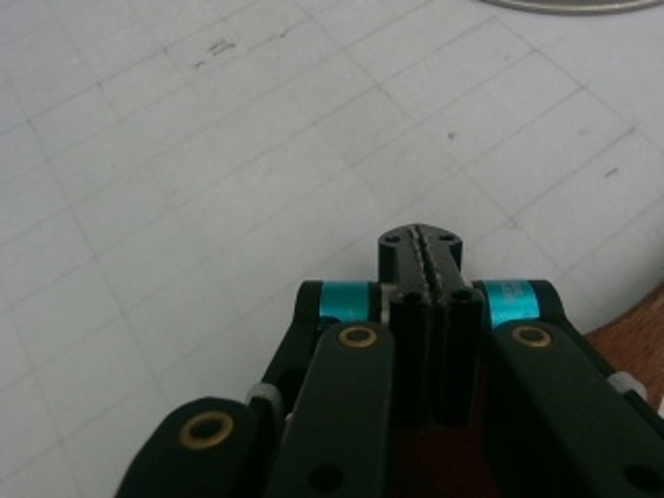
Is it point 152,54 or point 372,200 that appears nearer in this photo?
point 372,200

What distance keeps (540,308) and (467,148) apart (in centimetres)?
6.3

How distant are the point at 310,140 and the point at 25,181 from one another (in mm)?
83

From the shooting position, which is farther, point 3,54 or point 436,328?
point 3,54

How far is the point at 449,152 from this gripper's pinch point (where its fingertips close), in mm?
41

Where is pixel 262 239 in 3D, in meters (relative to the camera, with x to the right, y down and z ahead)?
(-0.018, -0.002, 0.121)

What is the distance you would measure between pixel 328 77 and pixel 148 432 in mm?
109

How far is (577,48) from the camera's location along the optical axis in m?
0.135

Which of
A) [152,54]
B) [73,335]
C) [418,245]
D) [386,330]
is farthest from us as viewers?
[152,54]

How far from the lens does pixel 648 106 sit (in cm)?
12.4

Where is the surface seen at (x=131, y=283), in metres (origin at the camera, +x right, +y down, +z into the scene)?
(-0.052, 0.009, 0.121)

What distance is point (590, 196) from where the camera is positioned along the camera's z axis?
0.115 metres

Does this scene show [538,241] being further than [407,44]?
No

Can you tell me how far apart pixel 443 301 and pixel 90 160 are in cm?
11.4

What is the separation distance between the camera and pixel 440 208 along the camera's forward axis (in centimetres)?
11.9

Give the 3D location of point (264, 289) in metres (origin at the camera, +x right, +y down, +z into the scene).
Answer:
(-0.017, 0.010, 0.116)

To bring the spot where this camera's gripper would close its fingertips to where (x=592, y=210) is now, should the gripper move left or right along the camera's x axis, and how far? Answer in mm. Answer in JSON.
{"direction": "right", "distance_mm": 51}

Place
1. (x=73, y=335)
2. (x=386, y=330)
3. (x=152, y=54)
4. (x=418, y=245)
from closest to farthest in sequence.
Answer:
(x=386, y=330), (x=418, y=245), (x=73, y=335), (x=152, y=54)

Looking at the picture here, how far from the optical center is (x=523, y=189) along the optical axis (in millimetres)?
118

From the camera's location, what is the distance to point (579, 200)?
0.377ft

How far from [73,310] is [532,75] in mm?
145

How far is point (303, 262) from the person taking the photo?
0.385 feet

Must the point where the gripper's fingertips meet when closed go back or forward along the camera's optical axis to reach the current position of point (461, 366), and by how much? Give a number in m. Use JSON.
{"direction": "back", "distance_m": 0.036}

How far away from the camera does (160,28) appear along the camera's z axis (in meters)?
0.154

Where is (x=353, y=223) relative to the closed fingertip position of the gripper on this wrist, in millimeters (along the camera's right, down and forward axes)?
(-12, -15, 8)

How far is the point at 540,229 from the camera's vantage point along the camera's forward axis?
11.3cm

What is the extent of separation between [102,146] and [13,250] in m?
0.037
